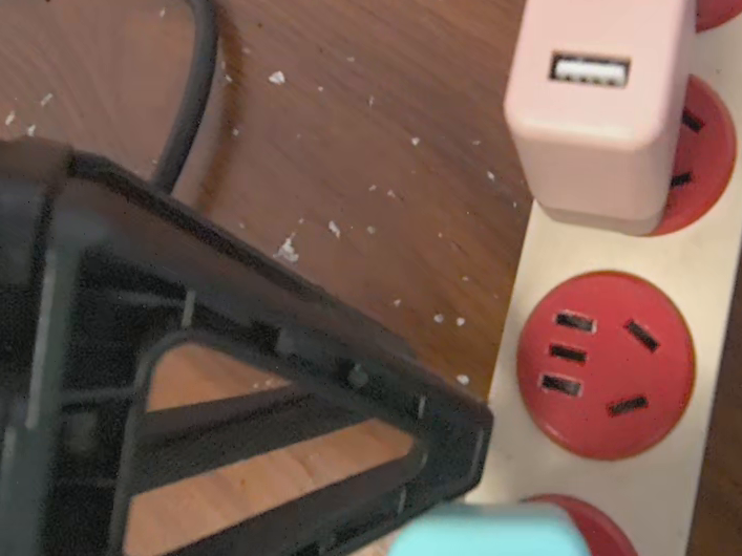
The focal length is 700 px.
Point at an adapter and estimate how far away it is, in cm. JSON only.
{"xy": [596, 71], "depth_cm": 10.7}
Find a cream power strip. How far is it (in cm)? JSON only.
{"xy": [603, 334], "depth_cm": 13.9}
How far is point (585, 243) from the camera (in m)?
0.14
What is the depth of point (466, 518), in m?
0.08
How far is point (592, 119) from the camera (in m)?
0.10
